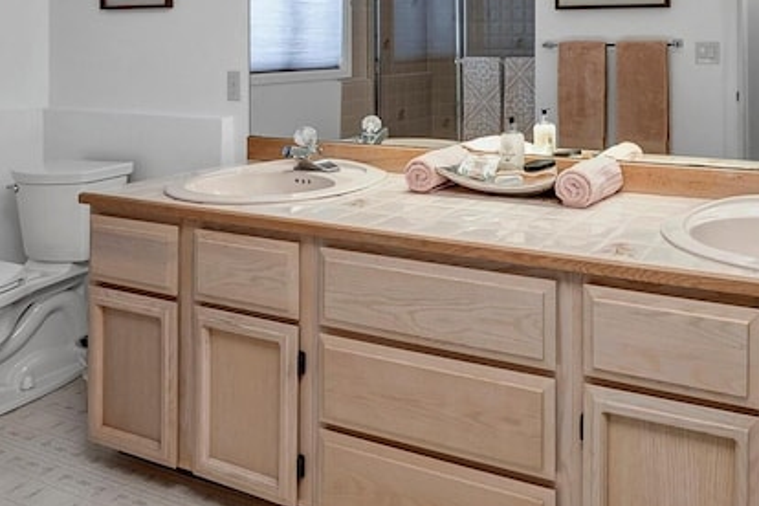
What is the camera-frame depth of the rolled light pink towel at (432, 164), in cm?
225.8
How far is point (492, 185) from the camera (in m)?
2.172
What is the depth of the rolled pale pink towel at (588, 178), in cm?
204.9
